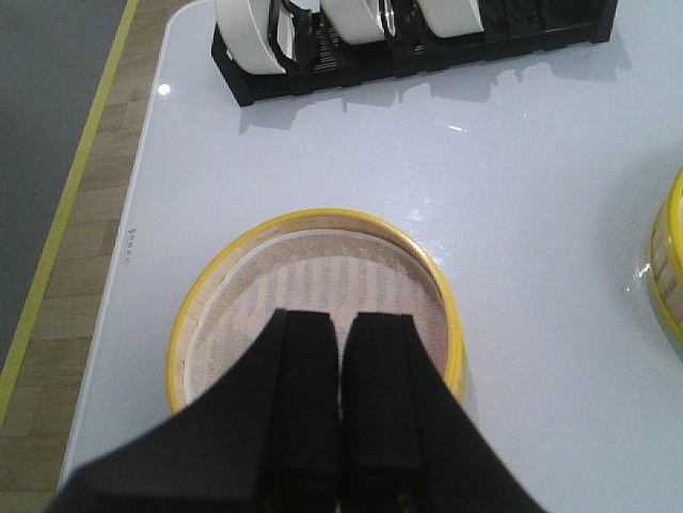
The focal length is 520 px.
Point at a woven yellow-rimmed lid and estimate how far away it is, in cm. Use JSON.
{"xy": [339, 262], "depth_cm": 45.1}
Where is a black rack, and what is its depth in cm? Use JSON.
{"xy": [520, 27], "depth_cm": 54.0}
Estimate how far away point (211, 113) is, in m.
0.62
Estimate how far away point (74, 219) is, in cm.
184.1
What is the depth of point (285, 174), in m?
0.55
